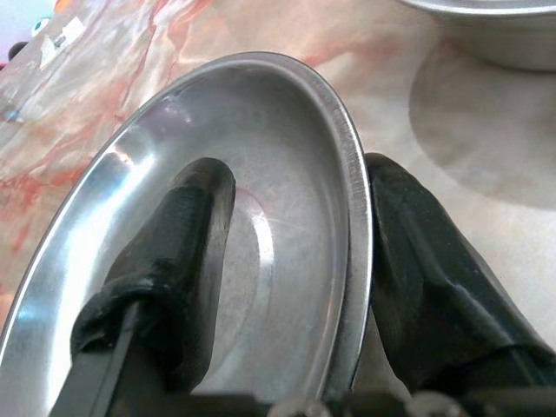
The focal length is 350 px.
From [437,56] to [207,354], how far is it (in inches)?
5.39

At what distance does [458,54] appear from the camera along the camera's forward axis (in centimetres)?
13.3

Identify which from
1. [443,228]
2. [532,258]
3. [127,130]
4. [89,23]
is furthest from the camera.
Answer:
[89,23]

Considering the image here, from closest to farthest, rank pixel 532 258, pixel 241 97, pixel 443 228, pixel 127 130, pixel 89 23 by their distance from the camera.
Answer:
pixel 443 228, pixel 532 258, pixel 241 97, pixel 127 130, pixel 89 23

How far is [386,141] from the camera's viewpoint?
135 millimetres

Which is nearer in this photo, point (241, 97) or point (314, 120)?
point (314, 120)

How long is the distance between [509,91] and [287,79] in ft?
0.245

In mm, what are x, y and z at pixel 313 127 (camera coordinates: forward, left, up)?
(114, -12, 25)

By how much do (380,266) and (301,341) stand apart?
0.163 ft

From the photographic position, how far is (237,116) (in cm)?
15.7

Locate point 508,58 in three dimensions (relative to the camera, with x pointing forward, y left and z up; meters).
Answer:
(0.110, -0.073, 0.046)

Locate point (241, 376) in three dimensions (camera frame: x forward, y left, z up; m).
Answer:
(0.119, 0.012, -0.059)

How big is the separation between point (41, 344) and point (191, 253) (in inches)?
6.24

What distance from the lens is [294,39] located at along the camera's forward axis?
0.195 m

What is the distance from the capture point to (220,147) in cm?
17.1

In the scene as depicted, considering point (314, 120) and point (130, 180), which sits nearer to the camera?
point (314, 120)

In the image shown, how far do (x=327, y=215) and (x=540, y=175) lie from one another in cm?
6.3

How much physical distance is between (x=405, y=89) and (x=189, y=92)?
0.098 meters

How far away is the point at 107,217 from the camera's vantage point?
0.202 m

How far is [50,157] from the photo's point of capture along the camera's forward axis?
32.4 cm

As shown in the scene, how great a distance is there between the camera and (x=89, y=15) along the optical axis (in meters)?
0.499

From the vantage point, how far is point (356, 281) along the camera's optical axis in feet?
0.219

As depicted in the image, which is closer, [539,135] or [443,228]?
[443,228]
